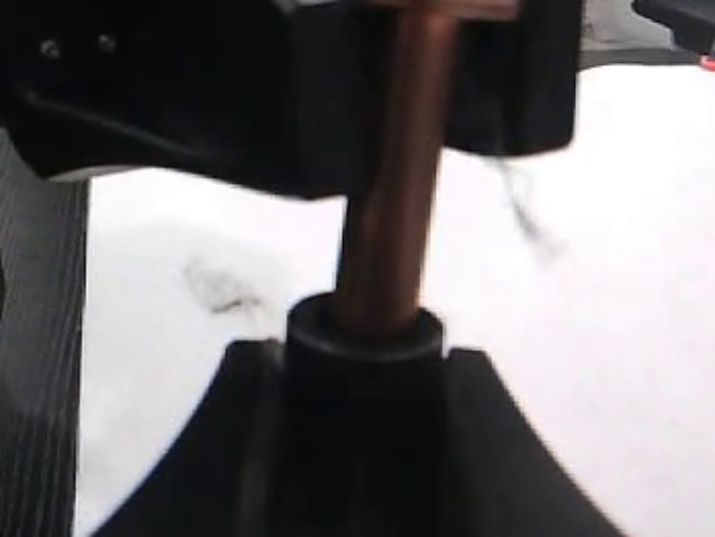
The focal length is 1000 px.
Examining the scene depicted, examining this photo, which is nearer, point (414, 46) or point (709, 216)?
point (414, 46)

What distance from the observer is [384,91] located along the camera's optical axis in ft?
0.328

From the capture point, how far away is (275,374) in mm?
116

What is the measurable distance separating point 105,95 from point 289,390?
0.177 feet

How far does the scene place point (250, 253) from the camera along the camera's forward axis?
50.1 centimetres

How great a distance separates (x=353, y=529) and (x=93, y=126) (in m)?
0.064

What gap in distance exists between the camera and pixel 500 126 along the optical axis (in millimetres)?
109

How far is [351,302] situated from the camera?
11.4cm

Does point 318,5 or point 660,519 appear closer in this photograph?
point 318,5

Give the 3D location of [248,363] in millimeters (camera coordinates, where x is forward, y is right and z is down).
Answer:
(116, -12, 11)

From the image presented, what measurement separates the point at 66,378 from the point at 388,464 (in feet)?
1.055

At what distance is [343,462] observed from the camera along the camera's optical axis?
11.2 cm

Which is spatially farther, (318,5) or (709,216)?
(709,216)

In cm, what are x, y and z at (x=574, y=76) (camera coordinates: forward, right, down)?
(10.7, 2.4, -2.1)

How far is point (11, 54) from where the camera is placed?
14.2 centimetres

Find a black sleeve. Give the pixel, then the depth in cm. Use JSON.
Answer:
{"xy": [353, 486], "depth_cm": 11.3}

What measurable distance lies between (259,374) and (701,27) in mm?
1925

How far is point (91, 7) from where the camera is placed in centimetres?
14.1
